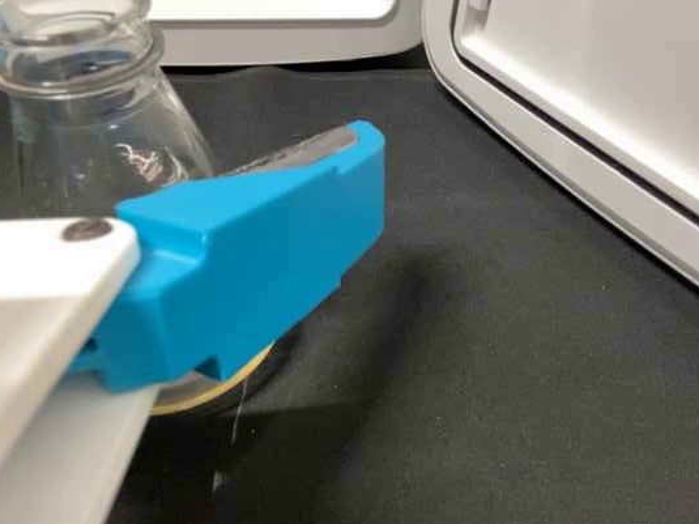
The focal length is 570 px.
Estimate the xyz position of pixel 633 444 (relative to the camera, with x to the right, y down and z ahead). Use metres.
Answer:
(0.089, 0.057, 0.181)

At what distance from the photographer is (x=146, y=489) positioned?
16.8cm

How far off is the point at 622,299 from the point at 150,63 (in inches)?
7.25

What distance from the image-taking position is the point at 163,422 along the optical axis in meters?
0.182

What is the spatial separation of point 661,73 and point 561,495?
14.4 cm

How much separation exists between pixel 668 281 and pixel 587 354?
0.177 feet

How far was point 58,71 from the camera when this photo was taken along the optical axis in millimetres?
122

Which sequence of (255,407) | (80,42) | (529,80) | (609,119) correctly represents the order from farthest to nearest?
(529,80)
(609,119)
(255,407)
(80,42)

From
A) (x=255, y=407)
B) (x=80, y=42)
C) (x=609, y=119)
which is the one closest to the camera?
(x=80, y=42)

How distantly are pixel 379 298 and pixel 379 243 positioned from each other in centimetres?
2.9

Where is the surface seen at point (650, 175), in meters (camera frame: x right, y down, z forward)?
(0.110, -0.032, 0.209)

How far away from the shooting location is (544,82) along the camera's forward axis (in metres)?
0.244

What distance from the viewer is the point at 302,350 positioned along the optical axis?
0.201 metres

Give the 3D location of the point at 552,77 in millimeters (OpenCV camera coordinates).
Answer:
(86, -78, 240)

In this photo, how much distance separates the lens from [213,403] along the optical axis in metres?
0.187

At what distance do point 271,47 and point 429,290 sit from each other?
0.178 m

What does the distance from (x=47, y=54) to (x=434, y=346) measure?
145 millimetres

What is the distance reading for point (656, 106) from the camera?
203 mm

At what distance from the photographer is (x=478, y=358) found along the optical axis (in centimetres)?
20.0

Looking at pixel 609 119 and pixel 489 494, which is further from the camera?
pixel 609 119

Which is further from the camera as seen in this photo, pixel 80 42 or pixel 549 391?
pixel 549 391

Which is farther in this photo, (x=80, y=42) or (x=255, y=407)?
(x=255, y=407)

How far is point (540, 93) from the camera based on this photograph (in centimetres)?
24.3
